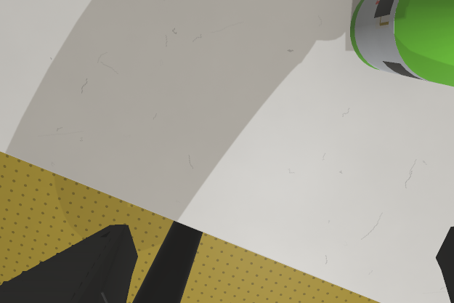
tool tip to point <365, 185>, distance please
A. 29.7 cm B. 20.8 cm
B
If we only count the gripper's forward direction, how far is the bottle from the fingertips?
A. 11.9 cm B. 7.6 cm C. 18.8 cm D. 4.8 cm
B
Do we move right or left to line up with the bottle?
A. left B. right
B
